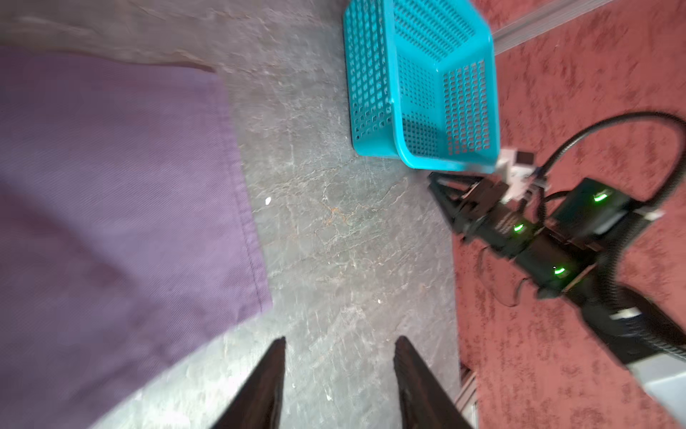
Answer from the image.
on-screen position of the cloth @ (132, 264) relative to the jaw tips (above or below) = above
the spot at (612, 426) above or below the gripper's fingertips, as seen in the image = below
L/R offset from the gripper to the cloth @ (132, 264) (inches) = left by 6
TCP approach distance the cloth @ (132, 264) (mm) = 88
